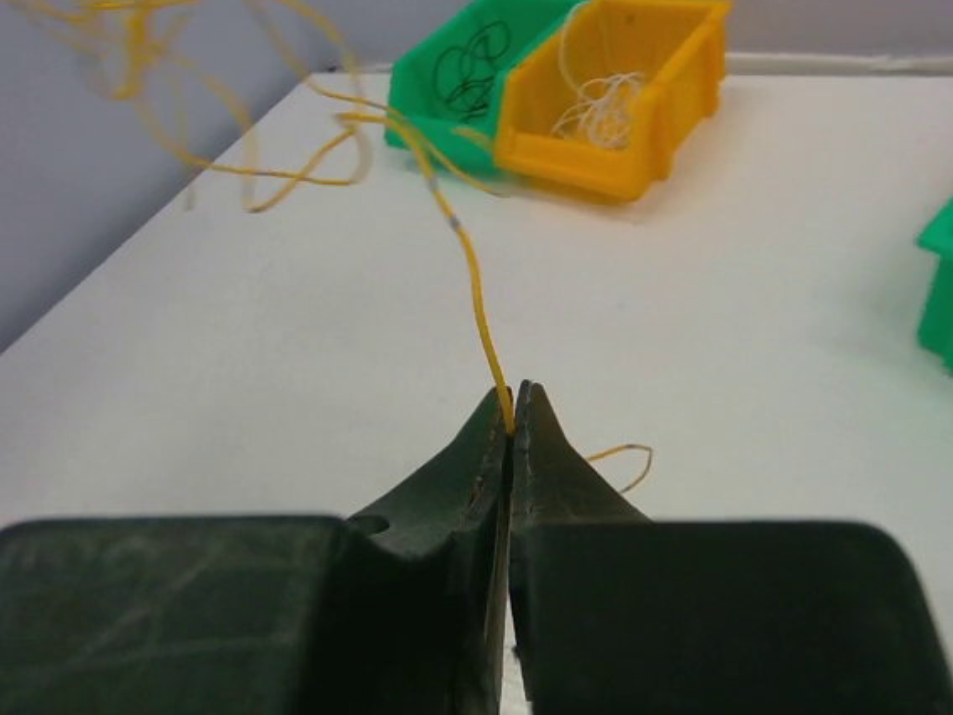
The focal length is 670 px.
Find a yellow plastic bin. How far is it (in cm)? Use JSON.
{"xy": [665, 39], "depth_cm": 54.1}
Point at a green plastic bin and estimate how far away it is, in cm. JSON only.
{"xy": [448, 78], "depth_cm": 59.0}
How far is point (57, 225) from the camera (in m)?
0.571
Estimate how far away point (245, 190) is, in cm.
61.6
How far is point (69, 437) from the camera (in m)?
0.444
